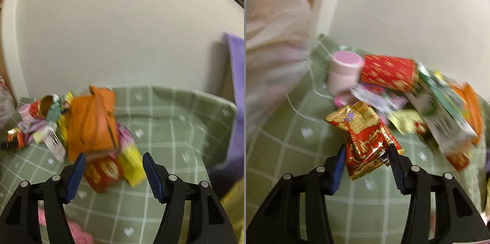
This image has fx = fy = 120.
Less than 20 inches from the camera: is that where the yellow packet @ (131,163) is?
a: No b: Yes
b

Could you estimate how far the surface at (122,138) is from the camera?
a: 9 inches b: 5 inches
a

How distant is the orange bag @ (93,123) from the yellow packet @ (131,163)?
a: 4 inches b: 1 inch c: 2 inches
a

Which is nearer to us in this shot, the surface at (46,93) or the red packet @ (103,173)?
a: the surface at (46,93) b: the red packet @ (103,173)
b

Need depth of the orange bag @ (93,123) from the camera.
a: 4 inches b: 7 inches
b

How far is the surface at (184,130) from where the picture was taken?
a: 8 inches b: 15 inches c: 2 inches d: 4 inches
a

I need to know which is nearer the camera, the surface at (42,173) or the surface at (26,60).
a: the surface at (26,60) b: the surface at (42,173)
b

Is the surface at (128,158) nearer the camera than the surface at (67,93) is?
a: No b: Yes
b

